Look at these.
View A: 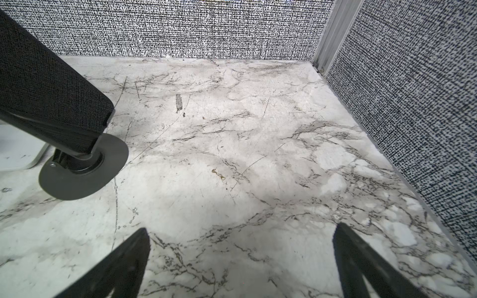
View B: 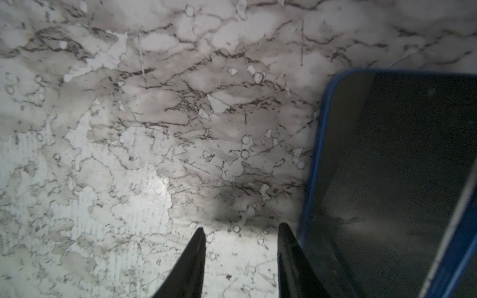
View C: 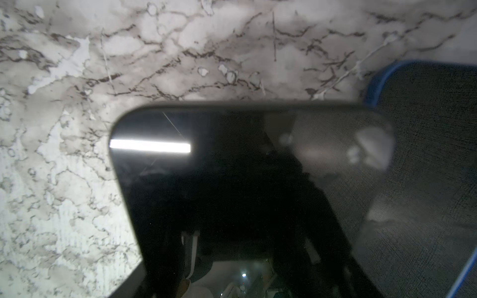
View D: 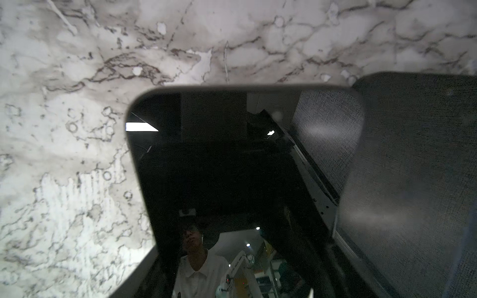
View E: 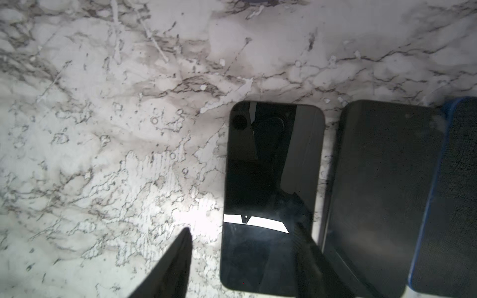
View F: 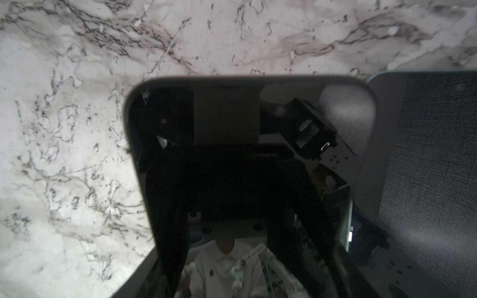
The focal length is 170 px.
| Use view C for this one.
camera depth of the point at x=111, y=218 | 11.0cm |
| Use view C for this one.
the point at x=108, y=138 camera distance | 9.7cm |
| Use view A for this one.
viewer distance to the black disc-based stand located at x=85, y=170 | 18.3cm |
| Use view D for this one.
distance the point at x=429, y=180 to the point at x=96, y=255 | 19.0cm |
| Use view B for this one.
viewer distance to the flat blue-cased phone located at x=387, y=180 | 8.8cm |
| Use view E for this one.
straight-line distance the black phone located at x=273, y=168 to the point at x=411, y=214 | 11.0cm |
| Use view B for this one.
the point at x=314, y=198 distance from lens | 9.7cm |
